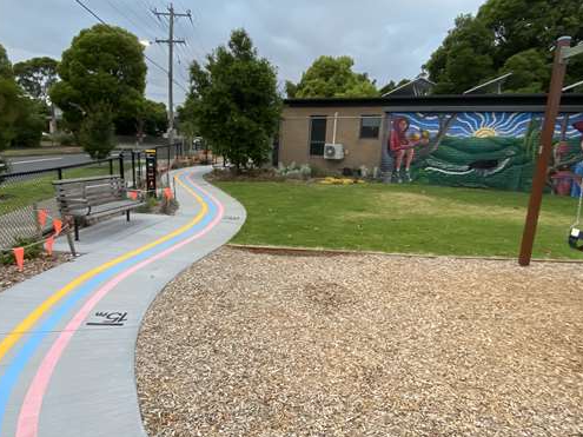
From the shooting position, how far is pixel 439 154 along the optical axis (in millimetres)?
20598

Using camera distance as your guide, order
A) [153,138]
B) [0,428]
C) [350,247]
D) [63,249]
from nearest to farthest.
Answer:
[0,428], [63,249], [350,247], [153,138]

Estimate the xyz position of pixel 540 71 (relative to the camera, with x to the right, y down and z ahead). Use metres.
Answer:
(18.96, -11.19, 32.15)

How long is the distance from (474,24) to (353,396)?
43.9m

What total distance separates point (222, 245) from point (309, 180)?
1356 cm

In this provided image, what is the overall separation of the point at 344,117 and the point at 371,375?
19893 millimetres

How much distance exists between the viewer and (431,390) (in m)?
3.33

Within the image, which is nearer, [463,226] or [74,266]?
[74,266]

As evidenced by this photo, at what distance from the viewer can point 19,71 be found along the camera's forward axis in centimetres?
6094

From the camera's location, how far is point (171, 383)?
125 inches

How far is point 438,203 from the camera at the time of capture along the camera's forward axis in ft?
49.3

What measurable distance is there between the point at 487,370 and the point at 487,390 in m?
0.36

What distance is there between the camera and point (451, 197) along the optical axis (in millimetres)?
16685

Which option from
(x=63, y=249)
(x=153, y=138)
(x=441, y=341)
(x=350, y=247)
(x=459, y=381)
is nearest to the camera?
(x=459, y=381)

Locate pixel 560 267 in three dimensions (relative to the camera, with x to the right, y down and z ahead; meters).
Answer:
(4.77, 0.91, 7.30)

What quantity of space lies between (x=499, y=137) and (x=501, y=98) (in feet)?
6.16

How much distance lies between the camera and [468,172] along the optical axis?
66.5 ft

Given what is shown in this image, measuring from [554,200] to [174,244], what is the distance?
15.9m

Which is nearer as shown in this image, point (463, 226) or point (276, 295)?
point (276, 295)

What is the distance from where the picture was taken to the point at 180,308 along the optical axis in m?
4.72

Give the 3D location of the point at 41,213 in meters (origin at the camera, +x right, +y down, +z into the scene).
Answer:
(-4.42, -0.07, 6.72)

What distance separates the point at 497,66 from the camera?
1523 inches

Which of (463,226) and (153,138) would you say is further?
(153,138)
